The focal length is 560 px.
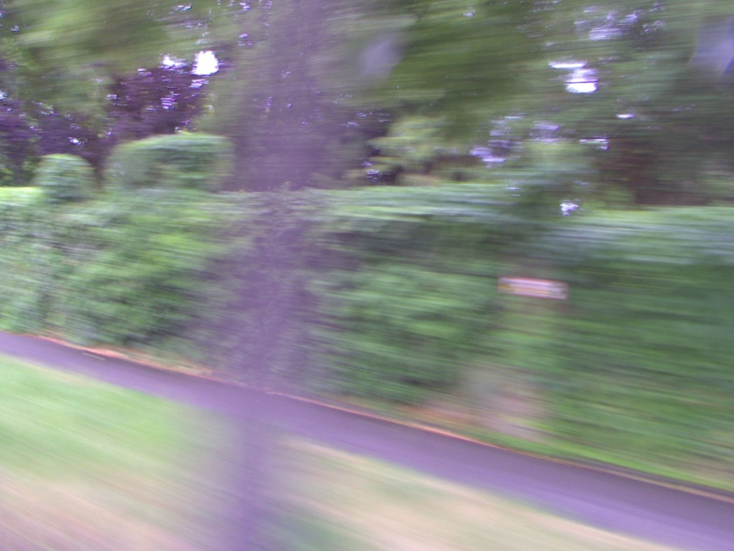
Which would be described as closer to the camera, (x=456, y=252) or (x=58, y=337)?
(x=456, y=252)

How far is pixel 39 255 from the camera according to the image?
396 inches

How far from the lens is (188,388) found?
7099 millimetres

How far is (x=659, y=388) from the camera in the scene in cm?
599

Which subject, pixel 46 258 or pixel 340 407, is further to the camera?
pixel 46 258

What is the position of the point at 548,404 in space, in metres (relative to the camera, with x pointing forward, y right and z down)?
(6.20, 1.90, 1.33)

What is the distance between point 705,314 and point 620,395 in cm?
108

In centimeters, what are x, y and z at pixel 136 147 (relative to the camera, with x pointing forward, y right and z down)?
(995, -421, -226)

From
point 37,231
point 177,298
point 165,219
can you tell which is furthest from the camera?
point 37,231

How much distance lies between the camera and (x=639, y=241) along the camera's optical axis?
6.14m

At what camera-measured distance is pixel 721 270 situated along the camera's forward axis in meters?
5.87

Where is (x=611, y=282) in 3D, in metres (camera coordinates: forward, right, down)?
(6.28, 2.54, 0.08)

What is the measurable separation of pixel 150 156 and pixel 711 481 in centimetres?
904

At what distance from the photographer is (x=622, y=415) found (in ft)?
20.0

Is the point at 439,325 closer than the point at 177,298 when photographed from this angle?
Yes

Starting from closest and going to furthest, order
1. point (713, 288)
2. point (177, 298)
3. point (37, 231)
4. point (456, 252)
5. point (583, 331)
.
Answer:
point (713, 288) → point (583, 331) → point (456, 252) → point (177, 298) → point (37, 231)

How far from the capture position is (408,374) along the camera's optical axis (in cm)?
678

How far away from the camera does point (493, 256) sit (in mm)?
6887

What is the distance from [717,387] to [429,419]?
9.33 feet

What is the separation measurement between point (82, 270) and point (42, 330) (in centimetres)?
138

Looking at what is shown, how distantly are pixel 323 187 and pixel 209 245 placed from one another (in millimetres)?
6503

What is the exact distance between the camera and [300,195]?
2172mm

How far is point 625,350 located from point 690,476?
1273 mm
